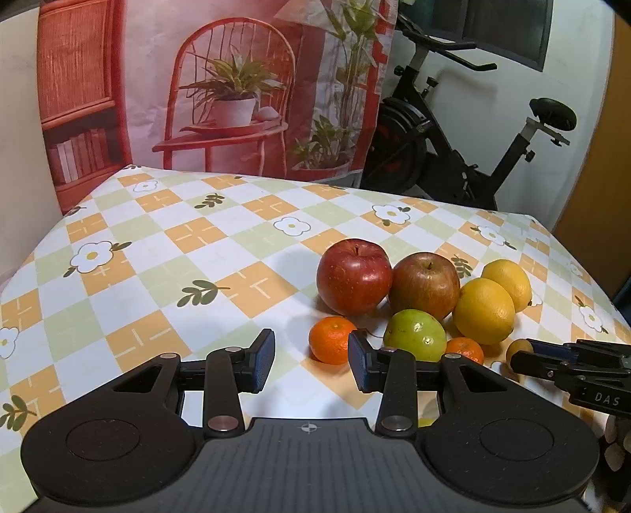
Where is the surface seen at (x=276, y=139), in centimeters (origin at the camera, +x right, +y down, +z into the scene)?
(-11.1, -42.5, 91.8)

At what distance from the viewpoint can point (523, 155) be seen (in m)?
1.068

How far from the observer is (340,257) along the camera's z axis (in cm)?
22.3

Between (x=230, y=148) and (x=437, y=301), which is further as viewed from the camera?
(x=230, y=148)

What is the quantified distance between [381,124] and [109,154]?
1158 millimetres

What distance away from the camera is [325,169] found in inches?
46.04

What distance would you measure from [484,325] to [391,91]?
1.356 meters

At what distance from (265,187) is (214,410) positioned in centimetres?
40.0

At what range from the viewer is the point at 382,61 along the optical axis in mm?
1008

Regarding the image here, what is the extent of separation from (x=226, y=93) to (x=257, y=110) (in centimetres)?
12.7

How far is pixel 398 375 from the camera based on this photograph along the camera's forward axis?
84 millimetres

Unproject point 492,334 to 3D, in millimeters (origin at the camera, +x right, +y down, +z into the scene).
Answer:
(158, 58, 215)

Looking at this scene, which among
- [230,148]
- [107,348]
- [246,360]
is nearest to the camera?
[246,360]

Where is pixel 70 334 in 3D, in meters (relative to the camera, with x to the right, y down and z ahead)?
(-0.205, 0.057, 0.186)

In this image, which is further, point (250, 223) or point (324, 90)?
point (324, 90)

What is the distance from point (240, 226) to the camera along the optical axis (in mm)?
338

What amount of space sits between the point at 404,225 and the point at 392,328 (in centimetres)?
22.8

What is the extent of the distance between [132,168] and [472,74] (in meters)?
1.498

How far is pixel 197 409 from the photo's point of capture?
167 millimetres

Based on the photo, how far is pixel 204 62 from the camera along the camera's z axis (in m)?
0.591

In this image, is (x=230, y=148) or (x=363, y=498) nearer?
(x=363, y=498)

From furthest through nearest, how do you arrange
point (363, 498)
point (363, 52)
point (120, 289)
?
point (363, 52), point (120, 289), point (363, 498)

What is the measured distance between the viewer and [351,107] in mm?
1060
